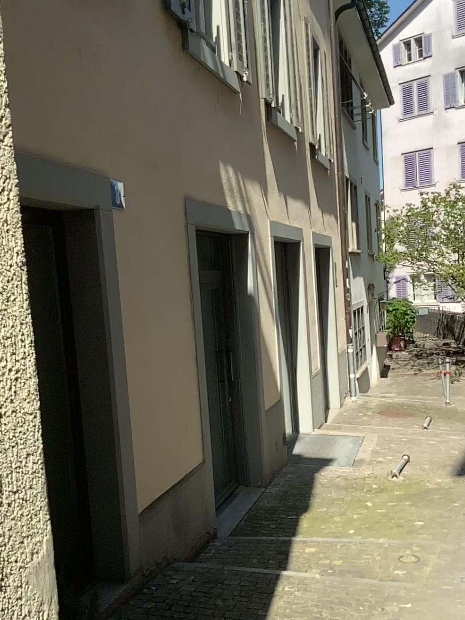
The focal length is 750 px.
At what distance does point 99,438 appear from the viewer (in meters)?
4.07

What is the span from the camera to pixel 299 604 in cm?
399

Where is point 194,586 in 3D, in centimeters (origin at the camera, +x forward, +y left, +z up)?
(430, 22, -160)

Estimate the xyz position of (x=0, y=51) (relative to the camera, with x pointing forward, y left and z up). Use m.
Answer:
(1.31, 0.39, 0.44)

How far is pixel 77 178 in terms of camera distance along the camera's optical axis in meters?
3.80

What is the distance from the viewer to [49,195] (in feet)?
12.1

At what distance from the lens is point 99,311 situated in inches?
159

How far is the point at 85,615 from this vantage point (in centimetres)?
222

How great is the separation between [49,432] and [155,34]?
2.72 m

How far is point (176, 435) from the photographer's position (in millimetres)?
4983

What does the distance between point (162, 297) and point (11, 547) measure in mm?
3728

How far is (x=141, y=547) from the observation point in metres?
4.25

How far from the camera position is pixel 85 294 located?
13.3 ft

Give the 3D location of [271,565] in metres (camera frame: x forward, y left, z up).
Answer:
(4.68, -0.25, -1.62)
